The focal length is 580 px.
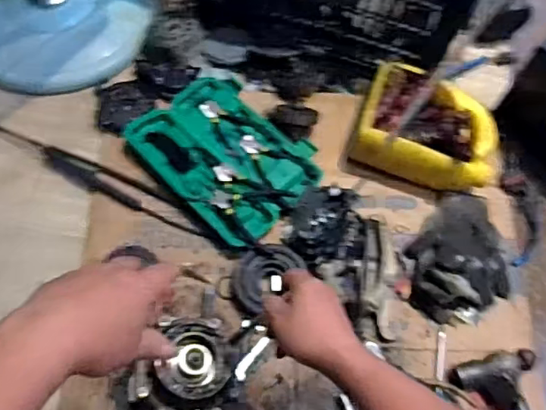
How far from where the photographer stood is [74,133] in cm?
98.1

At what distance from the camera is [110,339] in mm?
372

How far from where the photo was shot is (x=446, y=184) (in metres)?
0.972

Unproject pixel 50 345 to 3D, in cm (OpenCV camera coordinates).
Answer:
(-13.4, 8.4, 34.1)

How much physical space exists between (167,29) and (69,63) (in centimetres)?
19.3

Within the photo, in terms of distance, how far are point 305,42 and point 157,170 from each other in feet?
1.204

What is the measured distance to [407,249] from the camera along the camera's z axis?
0.956 metres

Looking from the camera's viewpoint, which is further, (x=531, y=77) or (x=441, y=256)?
(x=531, y=77)

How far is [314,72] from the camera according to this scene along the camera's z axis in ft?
3.507

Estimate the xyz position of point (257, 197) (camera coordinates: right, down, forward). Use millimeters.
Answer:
(-27, -12, 956)

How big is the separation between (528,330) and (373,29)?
0.551 m

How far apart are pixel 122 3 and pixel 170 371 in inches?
30.03

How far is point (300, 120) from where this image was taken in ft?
3.363

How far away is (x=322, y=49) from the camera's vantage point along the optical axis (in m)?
1.079

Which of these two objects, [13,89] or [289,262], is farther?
[13,89]

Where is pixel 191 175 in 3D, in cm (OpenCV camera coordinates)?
(-13.5, -4.9, 95.8)

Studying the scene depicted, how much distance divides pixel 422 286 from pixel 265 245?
24.2cm

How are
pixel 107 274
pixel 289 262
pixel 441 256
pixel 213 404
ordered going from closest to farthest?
pixel 107 274 → pixel 213 404 → pixel 289 262 → pixel 441 256

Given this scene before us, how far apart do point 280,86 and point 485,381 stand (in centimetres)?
59.2

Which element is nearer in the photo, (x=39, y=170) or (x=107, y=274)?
(x=107, y=274)

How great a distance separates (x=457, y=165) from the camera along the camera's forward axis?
37.52 inches

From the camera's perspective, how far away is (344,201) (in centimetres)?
89.2

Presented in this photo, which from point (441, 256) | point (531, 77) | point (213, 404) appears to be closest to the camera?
point (213, 404)
